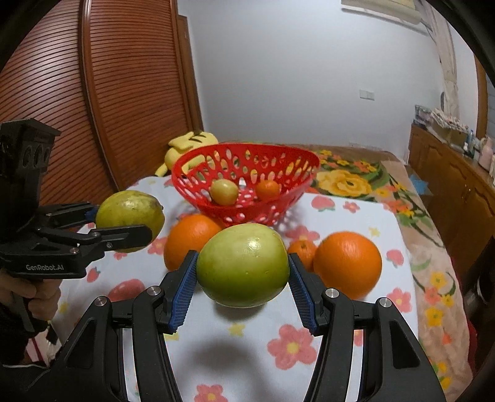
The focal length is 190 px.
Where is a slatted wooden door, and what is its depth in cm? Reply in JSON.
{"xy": [124, 93], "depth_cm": 71.1}
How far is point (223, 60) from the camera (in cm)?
171.8
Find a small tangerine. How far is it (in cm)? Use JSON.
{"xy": [302, 249], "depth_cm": 22.4}
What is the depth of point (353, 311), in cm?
5.9
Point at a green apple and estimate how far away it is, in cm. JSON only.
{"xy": [243, 264], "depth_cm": 9.0}
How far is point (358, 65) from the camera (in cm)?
125.5
